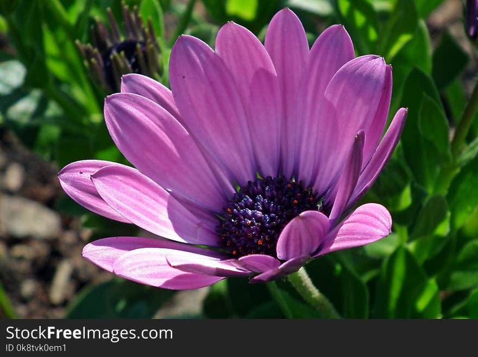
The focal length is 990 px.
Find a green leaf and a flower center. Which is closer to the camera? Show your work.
Green leaf: pixel (412, 133), depth: about 18.9 cm
Flower center: pixel (263, 214), depth: about 16.9 cm
Compare the depths: 16.9 < 18.9
Closer: flower center
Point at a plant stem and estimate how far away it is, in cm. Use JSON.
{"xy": [312, 294], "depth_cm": 15.2}
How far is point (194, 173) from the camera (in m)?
0.167
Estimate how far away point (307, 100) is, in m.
0.157
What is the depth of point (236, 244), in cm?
16.5
